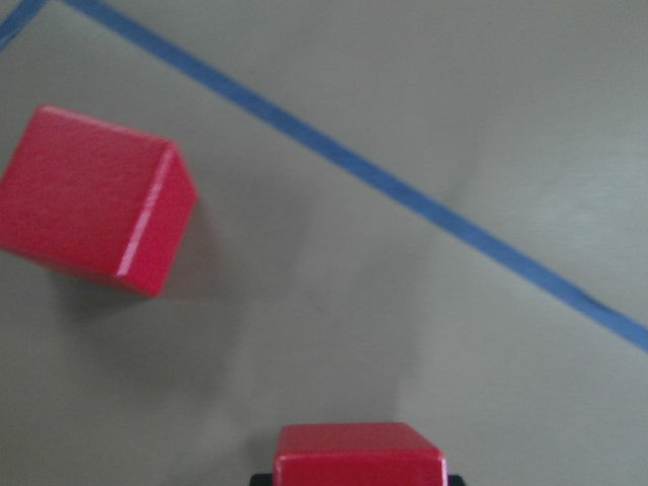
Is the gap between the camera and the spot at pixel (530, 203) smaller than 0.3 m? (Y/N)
Y.
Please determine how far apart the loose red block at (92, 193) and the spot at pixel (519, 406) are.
Measured in 3D, the distance from the loose red block at (92, 193) to the spot at pixel (519, 406) is 0.191 m.
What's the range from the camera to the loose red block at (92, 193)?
From the lens, the loose red block at (92, 193) is about 0.156 m away.
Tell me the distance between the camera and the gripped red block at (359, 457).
Seen from the camera, the gripped red block at (359, 457) lies at a depth of 0.141 m.
